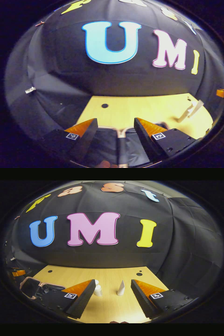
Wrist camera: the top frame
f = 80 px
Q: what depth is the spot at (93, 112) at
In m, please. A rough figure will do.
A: 0.46 metres
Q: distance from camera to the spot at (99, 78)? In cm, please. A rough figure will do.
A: 48 centimetres
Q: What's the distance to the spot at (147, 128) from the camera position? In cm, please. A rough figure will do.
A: 9 centimetres
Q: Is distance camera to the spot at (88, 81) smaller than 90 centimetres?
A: yes
